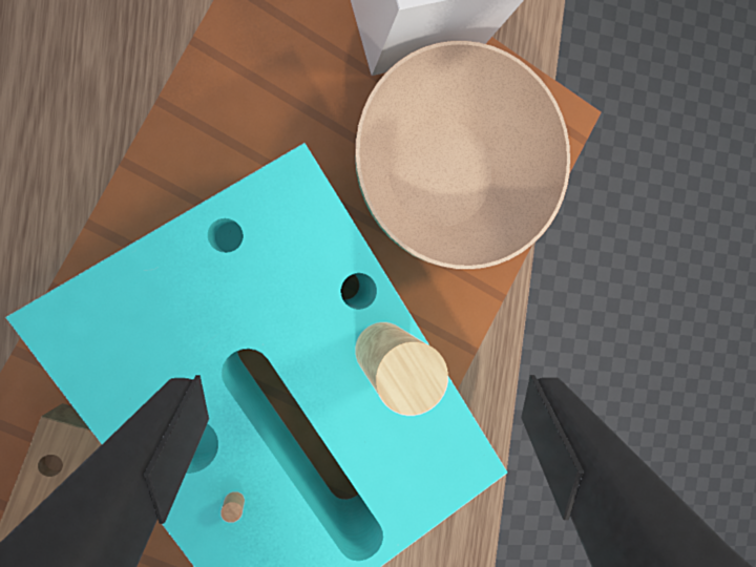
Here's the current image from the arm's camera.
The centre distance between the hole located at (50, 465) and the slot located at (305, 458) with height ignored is 0.13 meters.
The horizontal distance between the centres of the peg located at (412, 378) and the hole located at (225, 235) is 0.09 meters.
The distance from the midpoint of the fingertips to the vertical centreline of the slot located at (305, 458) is 0.06 meters.
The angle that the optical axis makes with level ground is 79 deg.
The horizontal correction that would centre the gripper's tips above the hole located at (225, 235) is 0.07 meters.
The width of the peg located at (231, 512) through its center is 0.01 meters.
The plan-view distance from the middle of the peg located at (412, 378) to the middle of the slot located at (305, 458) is 0.07 meters.
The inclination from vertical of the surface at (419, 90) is 36 deg.
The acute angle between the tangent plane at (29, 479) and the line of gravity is 90 deg.
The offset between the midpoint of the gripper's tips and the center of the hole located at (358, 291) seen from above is 0.03 meters.
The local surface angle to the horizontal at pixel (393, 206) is 44 deg.
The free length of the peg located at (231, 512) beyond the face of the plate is 0.01 meters.
